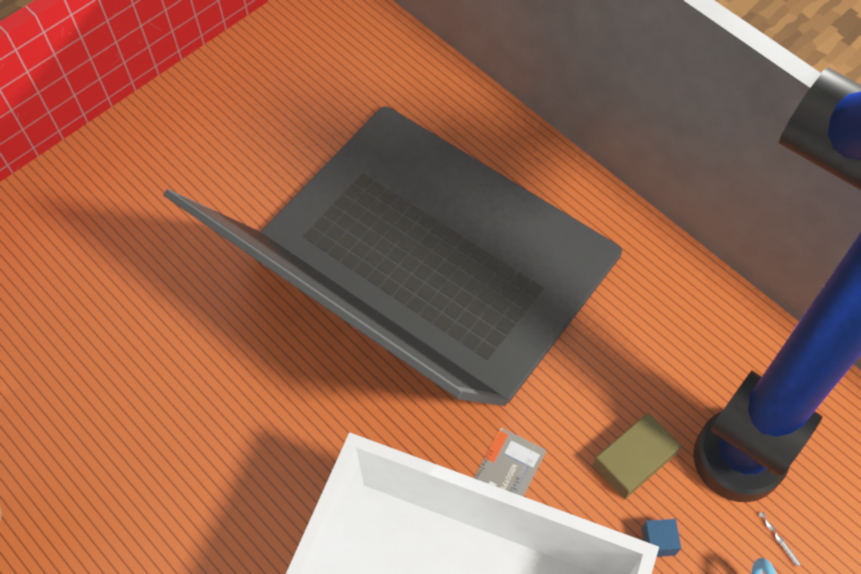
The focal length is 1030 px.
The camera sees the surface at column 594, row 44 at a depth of 112.0 cm.
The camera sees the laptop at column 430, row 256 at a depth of 118.9 cm.
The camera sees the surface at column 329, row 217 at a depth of 121.6 cm.
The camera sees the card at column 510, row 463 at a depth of 108.4 cm.
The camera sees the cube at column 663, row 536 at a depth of 101.6 cm.
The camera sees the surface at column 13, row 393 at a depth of 112.7 cm.
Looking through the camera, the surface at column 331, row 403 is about 111.8 cm away.
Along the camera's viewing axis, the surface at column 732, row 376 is 112.9 cm out.
